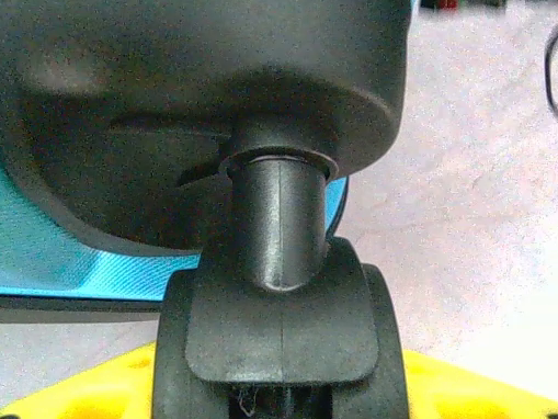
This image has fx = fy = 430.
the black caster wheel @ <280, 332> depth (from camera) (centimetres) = 6.4
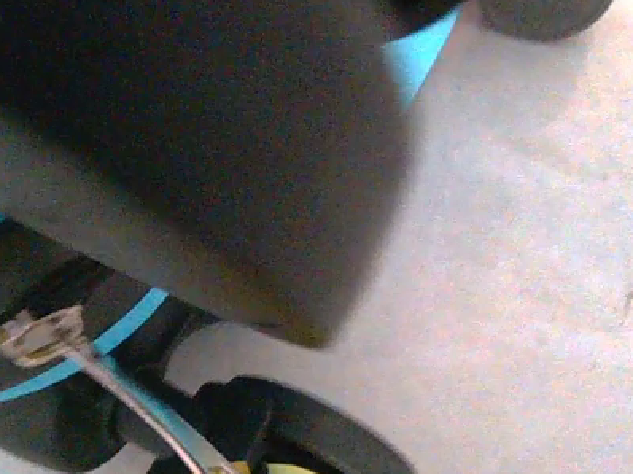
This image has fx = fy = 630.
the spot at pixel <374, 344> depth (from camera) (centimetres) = 21.7
